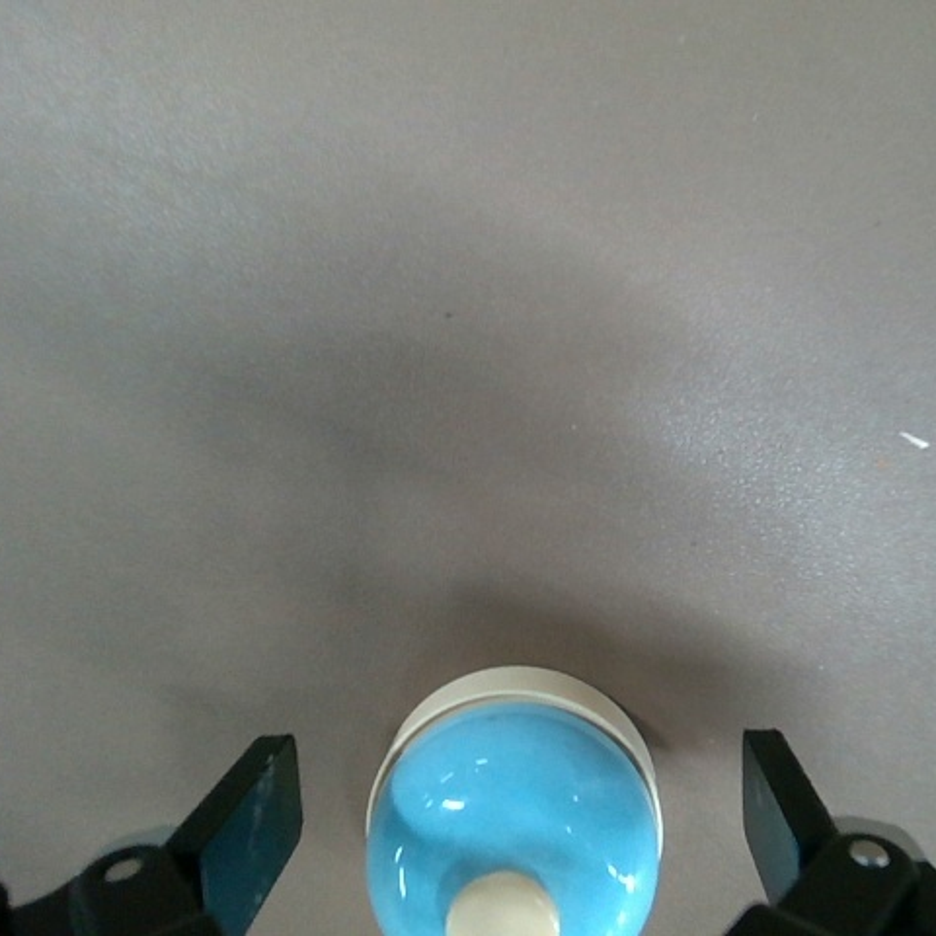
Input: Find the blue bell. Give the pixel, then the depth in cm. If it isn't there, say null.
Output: [513, 800], 13.1 cm
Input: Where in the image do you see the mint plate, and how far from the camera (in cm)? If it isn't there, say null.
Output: null
